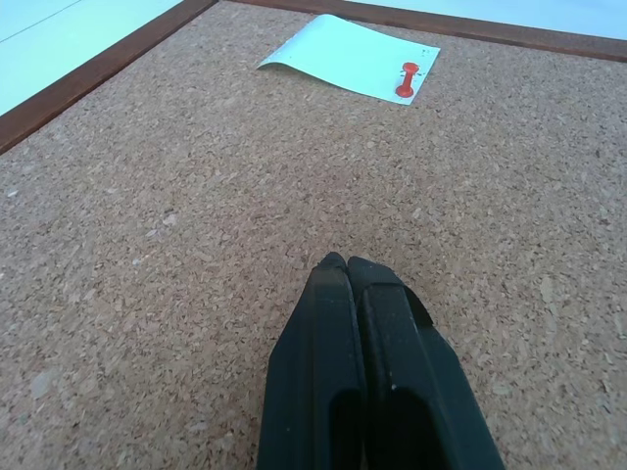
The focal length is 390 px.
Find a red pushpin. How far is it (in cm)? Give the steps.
Pixel: (406, 81)
Opposite edges: (403, 98), (411, 62)
Size in the image = √((411 − 403)² + (98 − 62)²) = 37 px
Actual size ≈ 1.6 cm
Distance = focal length × actual size / size in the image = 390 × 1.6 / 37 = 16.9 cm
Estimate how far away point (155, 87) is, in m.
0.17
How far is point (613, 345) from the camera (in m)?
0.09
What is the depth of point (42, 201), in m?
0.13
